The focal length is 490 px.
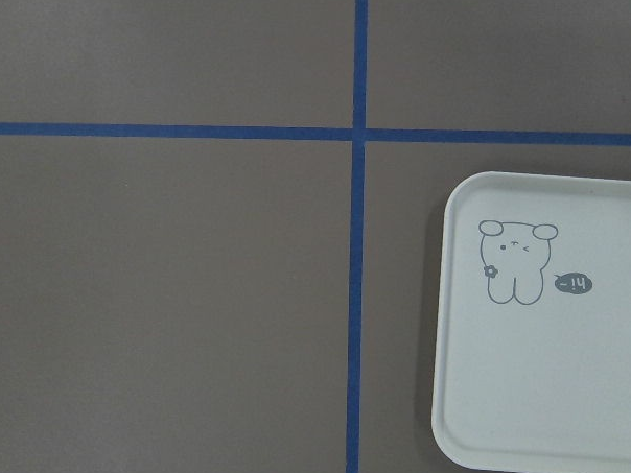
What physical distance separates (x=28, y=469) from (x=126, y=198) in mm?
226

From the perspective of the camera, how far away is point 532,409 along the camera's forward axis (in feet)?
1.21

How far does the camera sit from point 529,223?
1.227ft

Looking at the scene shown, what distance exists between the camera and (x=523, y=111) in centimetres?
38.0

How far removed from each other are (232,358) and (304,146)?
0.17 metres

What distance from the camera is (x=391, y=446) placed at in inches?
14.64

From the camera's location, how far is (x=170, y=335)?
0.38 m

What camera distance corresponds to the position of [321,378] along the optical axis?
0.38 meters

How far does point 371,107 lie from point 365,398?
0.23 metres

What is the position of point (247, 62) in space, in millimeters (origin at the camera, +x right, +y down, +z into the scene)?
(-54, -138, 385)

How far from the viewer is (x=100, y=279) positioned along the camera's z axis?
1.248 feet

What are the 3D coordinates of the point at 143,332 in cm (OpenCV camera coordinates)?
(-13.4, 7.5, 37.8)

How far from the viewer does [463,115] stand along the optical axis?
38.1 centimetres

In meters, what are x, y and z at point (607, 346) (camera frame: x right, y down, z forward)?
(0.222, 0.084, 0.370)

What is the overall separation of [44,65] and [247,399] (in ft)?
1.02

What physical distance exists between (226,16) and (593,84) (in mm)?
293

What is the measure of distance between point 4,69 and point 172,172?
16.1 centimetres

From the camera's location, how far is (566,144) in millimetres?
379
